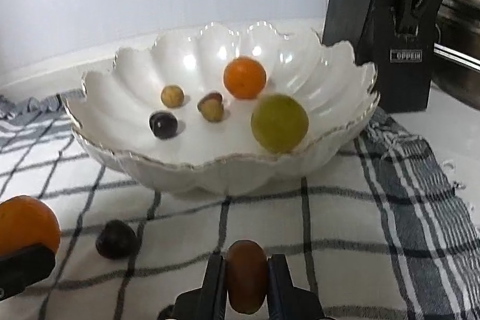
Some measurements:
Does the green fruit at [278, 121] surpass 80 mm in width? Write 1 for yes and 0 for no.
0

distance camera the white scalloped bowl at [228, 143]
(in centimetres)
29.7

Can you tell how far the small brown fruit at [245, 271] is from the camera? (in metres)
0.121

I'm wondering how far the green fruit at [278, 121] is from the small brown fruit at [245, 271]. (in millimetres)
160

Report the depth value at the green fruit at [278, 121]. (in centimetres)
25.7

